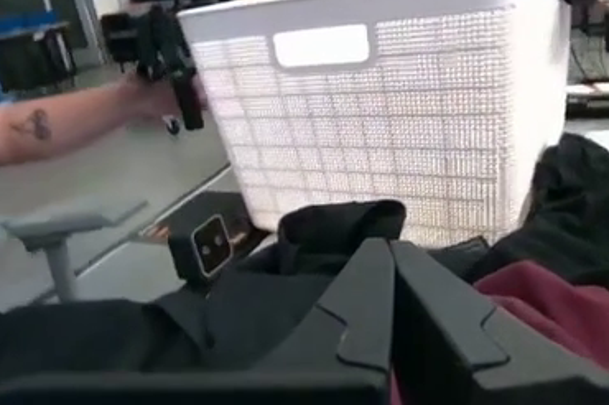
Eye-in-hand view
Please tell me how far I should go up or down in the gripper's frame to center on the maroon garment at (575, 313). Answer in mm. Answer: down 57
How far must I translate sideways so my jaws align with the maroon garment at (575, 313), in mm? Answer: right 76
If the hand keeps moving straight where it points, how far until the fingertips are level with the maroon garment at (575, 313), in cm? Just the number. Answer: 6.7
